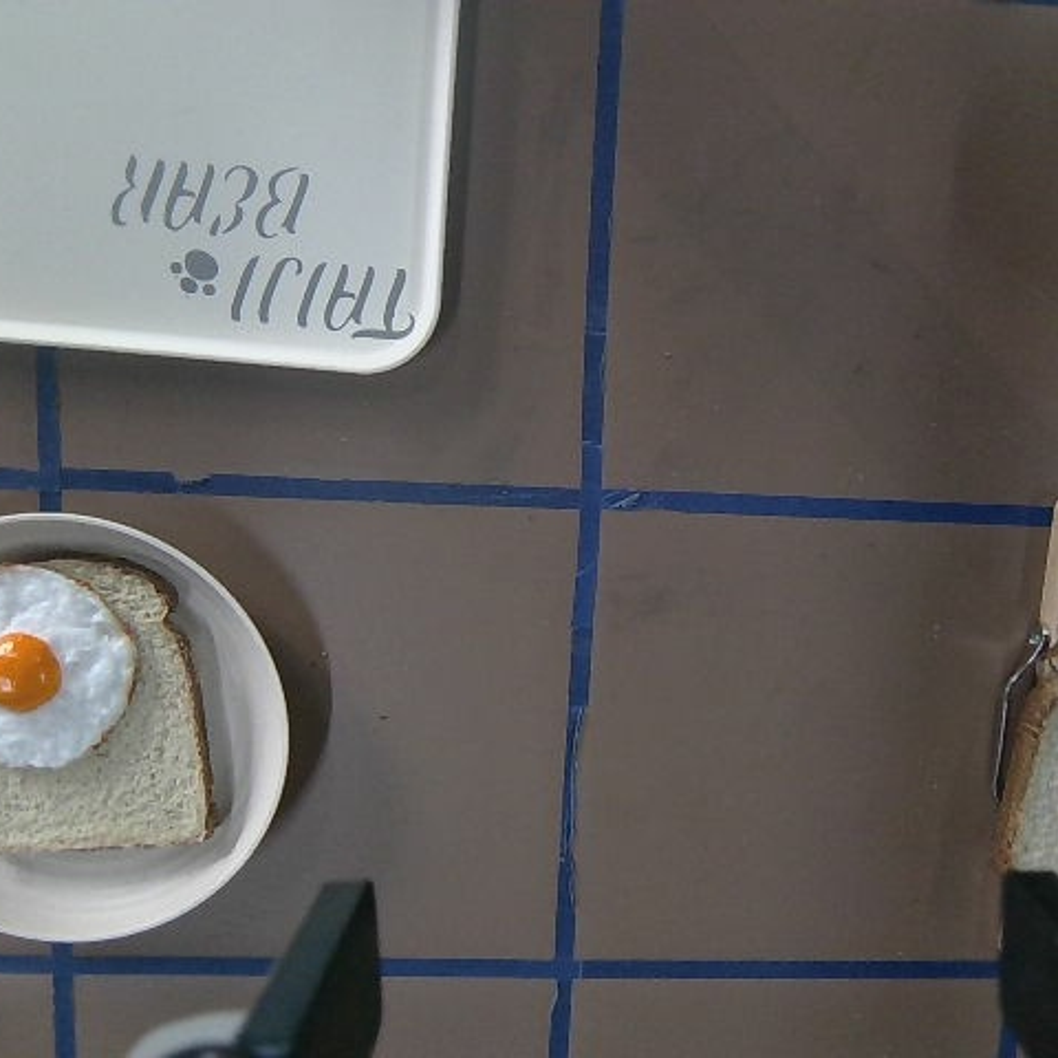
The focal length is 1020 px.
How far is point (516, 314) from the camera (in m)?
0.463
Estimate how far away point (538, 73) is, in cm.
44.8
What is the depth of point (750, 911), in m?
0.516
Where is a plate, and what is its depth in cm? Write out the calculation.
Pixel: (109, 893)
Opposite edges: (92, 519), (92, 940)
Size in the image = 940 - 519 = 421 px
Actual size: about 19.8 cm
Distance = focal length * actual size / size in the image = 1020 * 19.8 / 421 = 48.0 cm
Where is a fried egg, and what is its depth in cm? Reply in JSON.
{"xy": [25, 662], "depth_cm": 43.7}
